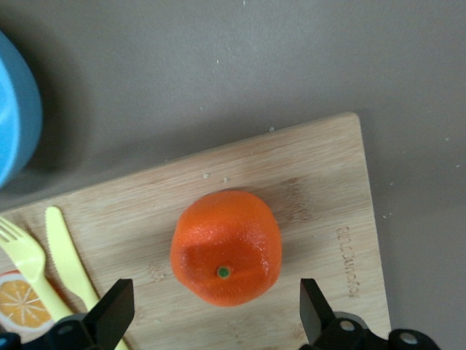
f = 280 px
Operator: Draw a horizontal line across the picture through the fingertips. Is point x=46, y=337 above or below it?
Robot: below
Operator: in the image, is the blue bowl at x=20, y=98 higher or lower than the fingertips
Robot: higher
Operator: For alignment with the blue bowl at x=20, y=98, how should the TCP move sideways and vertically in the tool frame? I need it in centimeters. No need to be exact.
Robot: left 11 cm, up 11 cm
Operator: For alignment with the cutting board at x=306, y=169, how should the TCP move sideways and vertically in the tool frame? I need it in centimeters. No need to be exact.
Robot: right 6 cm, up 6 cm
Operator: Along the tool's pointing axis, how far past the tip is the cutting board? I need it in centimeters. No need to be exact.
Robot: approx. 5 cm
